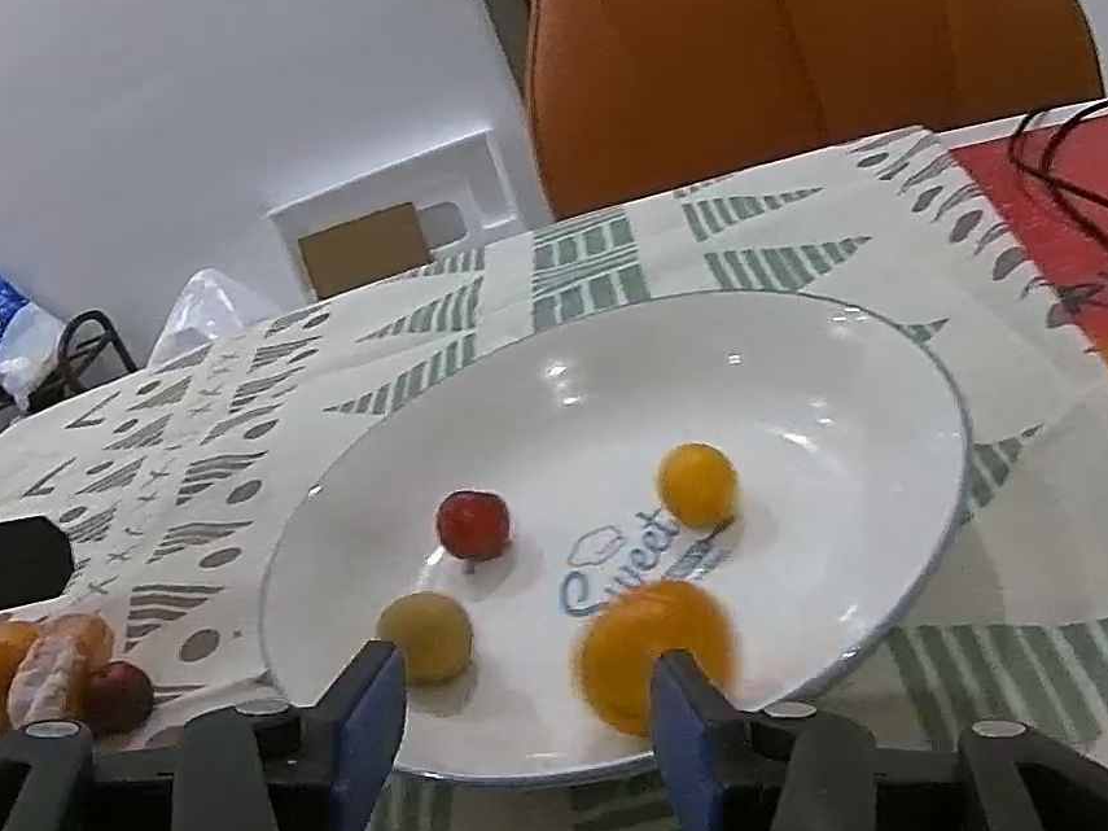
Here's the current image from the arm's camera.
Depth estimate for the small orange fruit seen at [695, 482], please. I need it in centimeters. 27.3 cm
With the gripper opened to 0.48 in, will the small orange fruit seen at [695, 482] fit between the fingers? no
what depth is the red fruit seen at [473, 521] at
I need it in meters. 0.297 m
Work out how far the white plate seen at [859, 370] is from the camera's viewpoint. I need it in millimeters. 275 mm
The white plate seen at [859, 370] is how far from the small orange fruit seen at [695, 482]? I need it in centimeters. 6.0 cm
